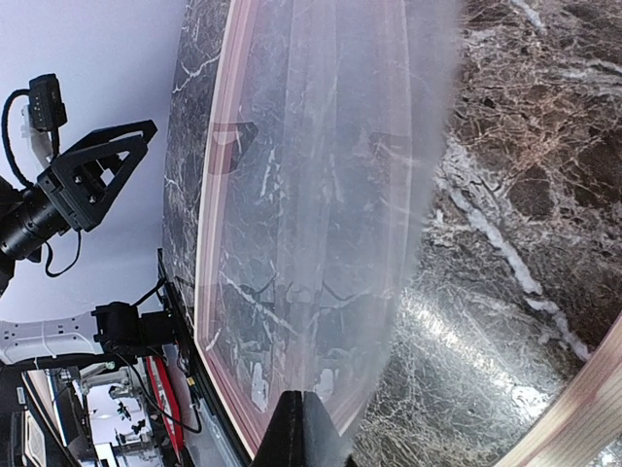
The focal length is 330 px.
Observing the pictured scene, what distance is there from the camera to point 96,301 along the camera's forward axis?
673mm

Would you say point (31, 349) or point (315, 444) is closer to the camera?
point (315, 444)

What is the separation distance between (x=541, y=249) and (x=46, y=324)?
24.21 inches

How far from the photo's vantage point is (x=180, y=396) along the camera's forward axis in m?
0.674

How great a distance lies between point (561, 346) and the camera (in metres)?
0.081

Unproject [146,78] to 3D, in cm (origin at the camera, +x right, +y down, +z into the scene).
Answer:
(-29.5, -29.4, 53.6)

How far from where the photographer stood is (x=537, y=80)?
0.082 metres

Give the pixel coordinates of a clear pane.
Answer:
(321, 195)

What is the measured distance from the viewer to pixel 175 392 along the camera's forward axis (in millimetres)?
737

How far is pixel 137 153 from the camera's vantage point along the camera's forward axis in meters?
0.244

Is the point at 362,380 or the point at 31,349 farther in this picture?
the point at 31,349

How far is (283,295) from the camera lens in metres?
0.230

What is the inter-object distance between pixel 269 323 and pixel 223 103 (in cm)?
19.2

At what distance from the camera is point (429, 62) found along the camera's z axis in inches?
4.62

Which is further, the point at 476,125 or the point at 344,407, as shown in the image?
the point at 344,407

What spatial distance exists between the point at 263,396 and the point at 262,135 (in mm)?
220

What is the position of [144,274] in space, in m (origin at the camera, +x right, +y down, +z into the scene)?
(-0.368, 0.094, 0.712)

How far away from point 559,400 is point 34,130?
0.393 m
